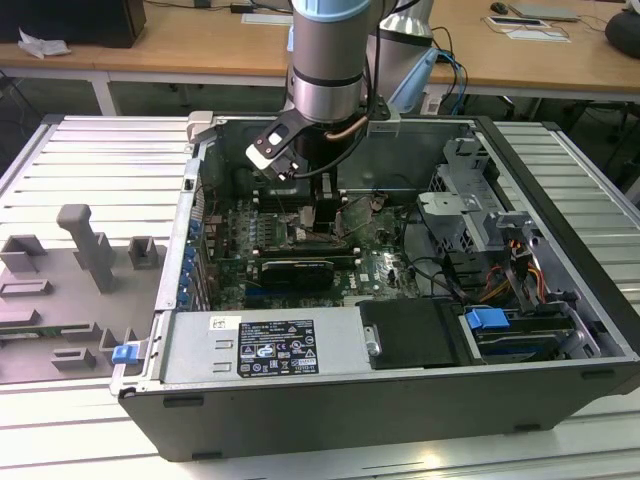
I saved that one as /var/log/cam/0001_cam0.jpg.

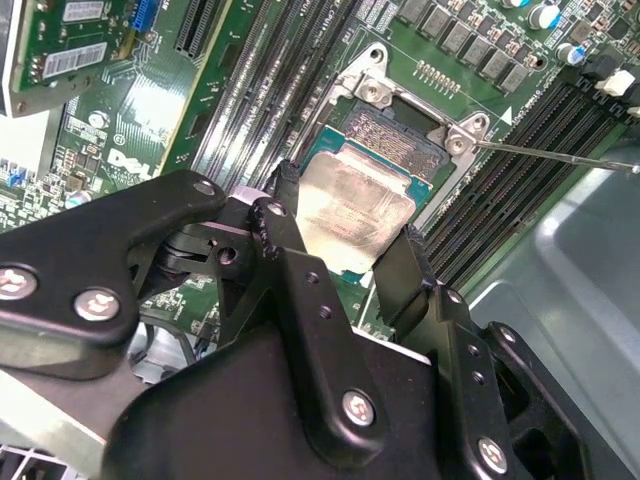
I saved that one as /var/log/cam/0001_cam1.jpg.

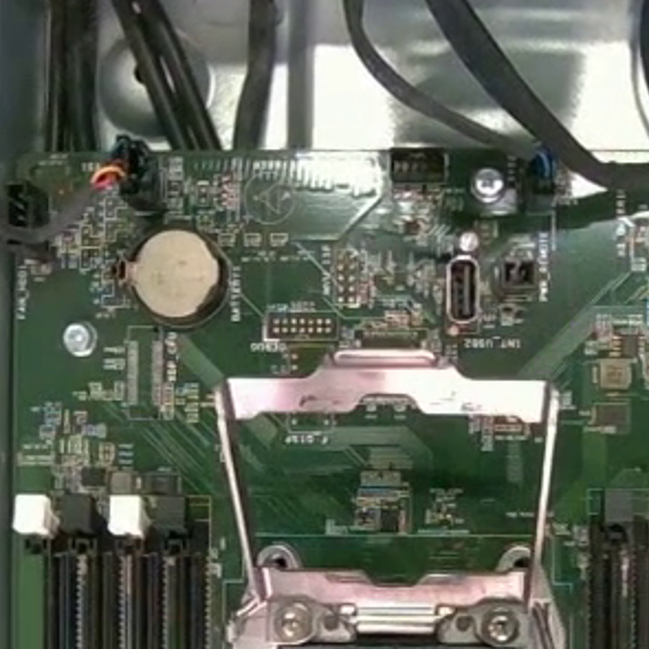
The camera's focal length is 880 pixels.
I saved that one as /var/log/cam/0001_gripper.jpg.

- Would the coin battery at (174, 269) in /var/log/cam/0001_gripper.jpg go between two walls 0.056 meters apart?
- Yep
